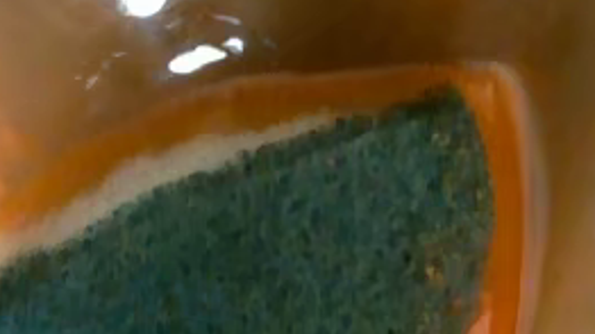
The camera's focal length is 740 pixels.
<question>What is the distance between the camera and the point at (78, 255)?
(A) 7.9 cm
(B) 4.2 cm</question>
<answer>(A)</answer>
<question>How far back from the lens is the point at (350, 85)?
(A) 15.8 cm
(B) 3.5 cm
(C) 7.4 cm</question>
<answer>(C)</answer>
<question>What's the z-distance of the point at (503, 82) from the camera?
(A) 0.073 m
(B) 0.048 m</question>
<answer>(A)</answer>
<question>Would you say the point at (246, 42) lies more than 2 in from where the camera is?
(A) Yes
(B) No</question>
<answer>(A)</answer>
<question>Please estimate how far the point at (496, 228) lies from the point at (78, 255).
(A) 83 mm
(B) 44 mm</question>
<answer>(B)</answer>
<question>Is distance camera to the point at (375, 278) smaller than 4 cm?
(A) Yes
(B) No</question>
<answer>(B)</answer>
